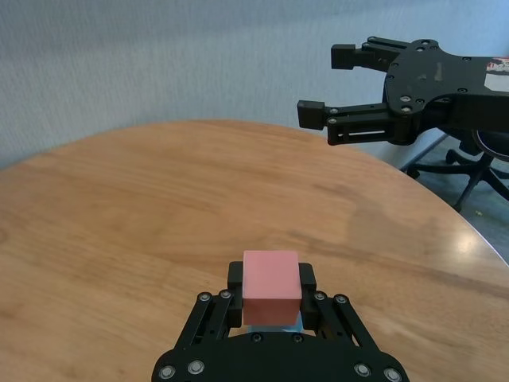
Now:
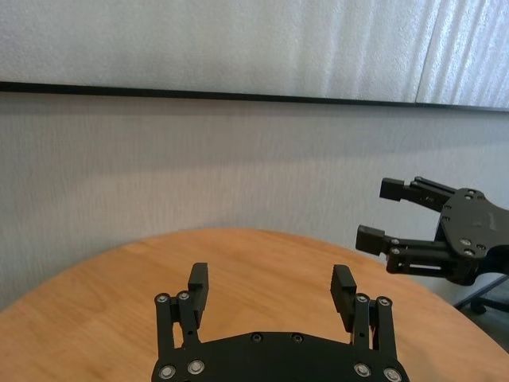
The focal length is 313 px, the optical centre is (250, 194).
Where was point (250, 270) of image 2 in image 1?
[185, 167]
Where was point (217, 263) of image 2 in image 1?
[146, 165]
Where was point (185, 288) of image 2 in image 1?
[109, 198]
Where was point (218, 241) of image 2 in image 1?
[144, 139]
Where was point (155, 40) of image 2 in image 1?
out of view
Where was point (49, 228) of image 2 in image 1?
out of view
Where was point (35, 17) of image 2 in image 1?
out of view
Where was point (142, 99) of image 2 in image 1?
out of view
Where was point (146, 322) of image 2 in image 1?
[64, 244]
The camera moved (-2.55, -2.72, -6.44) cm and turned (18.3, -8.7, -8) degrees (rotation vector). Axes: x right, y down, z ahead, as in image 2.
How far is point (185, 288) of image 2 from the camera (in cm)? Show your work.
Same point in image 1: (109, 198)
Lens distortion: small
With the camera's turn undone = (109, 198) rotated by (-18.3, 8.7, 8) degrees = (152, 282)
Shift in x = 152 - 185 = -33 px
Pixels from centre = 152 - 250 = -98 px
Depth = (focal length * move right - pixels from centre * move ahead) / shift = (313 * (-2.55) - (-98) * (-6.44)) / (-33) = (-798.15 - 631.12) / (-33) = -1429.27 / (-33) = 43.3 cm
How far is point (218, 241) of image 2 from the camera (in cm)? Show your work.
Same point in image 1: (144, 139)
Lens distortion: small
With the camera's turn undone = (144, 139) rotated by (-18.3, 8.7, 8) degrees = (197, 230)
Shift in x = 197 - 218 = -21 px
Pixels from centre = 197 - 250 = -53 px
Depth = (focal length * move right - pixels from centre * move ahead) / shift = (313 * (-2.55) - (-53) * (-6.44)) / (-21) = (-798.15 - 341.32) / (-21) = -1139.47 / (-21) = 54.3 cm
